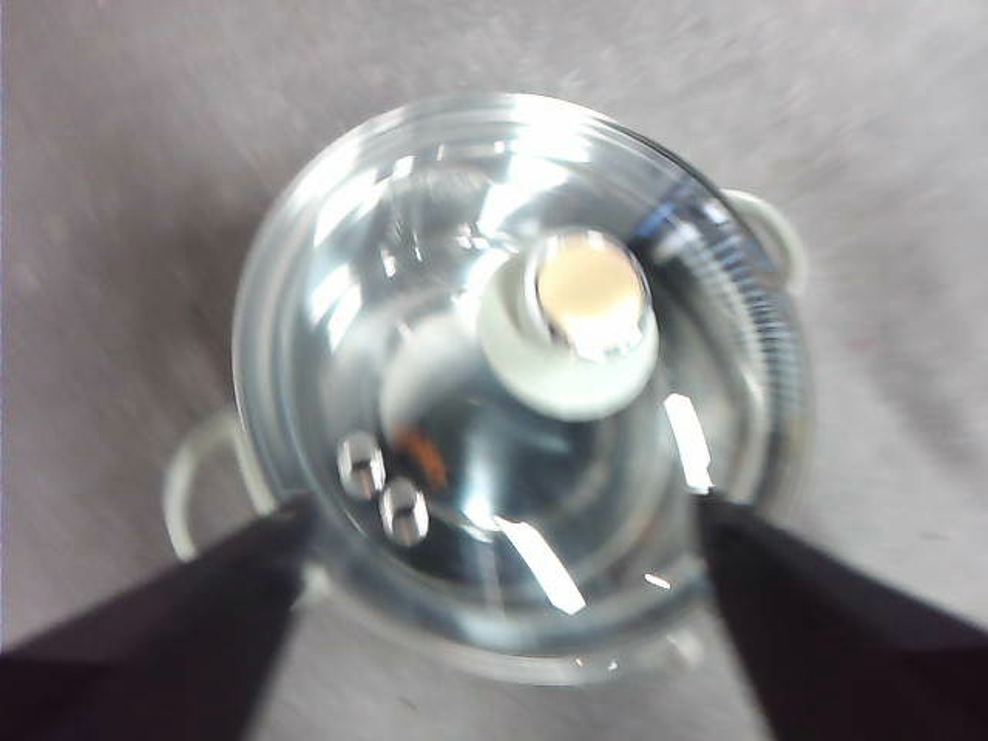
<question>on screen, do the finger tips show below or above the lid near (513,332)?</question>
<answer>Below</answer>
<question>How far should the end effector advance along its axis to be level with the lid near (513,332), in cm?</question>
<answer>Approx. 12.5 cm</answer>
